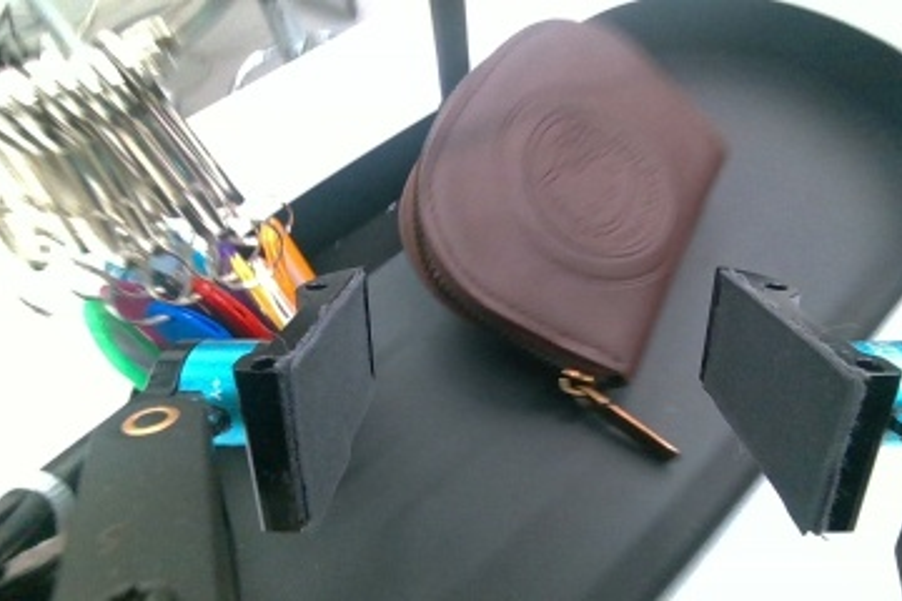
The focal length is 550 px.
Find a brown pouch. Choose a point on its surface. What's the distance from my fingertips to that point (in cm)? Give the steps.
Where the fingertips would meet: pixel (539, 309), depth ≈ 11.2 cm
Brown pouch: pixel (567, 189), depth ≈ 15.5 cm
Forward = object depth − fingertip depth = 15.5 − 11.2 = 4.3 cm
Right of the fingertips ≈ 1.2 cm
Down from the fingertips ≈ -3.4 cm
Distance = √(forward² + right² + down²) = √(4.3² + 1.2² + (-3.4)²) = 5.6 cm
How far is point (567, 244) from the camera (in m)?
0.15
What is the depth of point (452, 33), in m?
0.16
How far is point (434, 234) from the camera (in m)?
0.14
